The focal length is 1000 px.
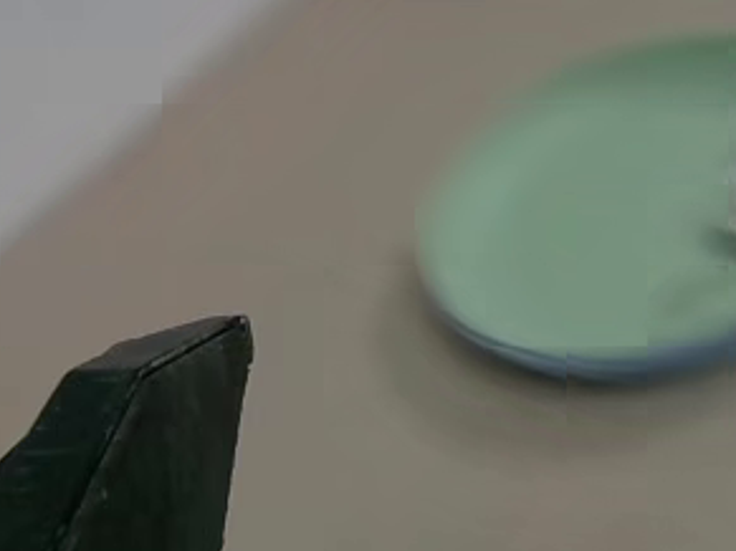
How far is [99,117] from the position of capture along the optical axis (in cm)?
70.5

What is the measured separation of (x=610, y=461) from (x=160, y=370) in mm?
268

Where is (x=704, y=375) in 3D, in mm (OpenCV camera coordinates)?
(116, 35, 334)

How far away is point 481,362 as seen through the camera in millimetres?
389

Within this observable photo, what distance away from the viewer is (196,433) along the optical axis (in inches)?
3.57

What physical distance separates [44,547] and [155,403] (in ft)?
0.06

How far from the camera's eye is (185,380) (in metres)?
0.09

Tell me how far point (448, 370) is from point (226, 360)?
11.69 inches

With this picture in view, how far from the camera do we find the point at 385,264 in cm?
46.7

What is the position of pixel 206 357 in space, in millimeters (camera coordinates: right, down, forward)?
(-15, 8, 95)

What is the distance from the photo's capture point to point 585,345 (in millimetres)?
349

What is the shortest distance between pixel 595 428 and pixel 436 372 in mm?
79

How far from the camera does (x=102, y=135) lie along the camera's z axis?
707mm

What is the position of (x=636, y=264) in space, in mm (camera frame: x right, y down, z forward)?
(105, -4, 381)

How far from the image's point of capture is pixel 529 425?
354mm

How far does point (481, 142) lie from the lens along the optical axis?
1.478 ft
